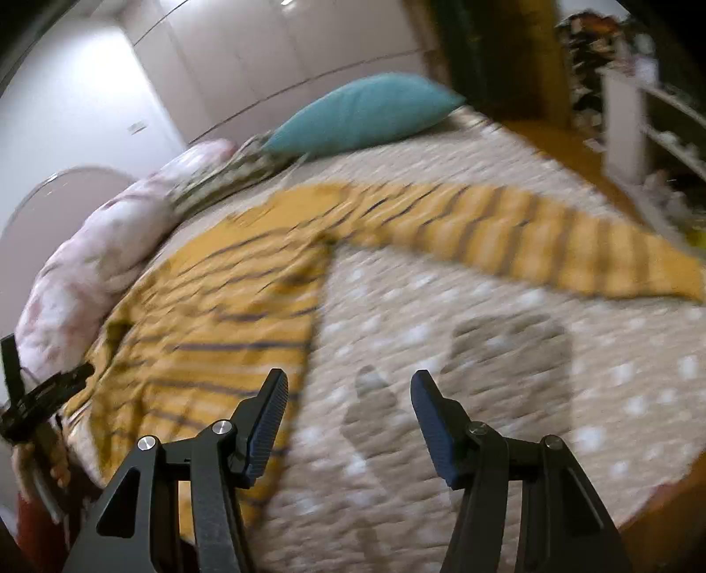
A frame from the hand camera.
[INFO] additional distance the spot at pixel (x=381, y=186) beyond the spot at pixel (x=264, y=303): 7.5 centimeters
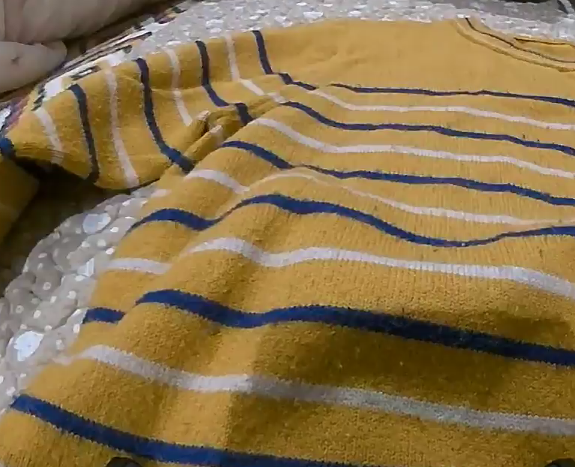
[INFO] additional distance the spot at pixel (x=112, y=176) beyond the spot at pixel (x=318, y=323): 8.1 centimeters
